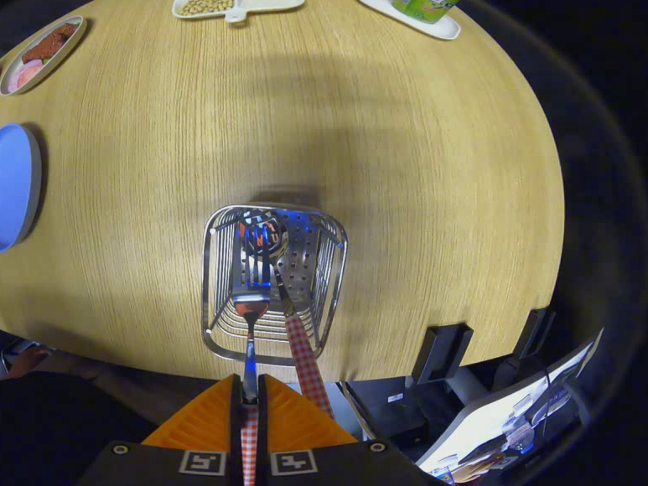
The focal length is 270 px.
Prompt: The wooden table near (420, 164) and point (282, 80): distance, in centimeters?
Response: 15.1

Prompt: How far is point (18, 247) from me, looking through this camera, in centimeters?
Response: 19.7

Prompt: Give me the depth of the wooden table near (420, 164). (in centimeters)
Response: 23.5

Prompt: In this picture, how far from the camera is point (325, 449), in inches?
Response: 2.4

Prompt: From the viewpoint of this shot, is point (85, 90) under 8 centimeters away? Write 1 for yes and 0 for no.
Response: 0

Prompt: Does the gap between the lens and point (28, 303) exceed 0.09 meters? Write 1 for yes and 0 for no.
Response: 1

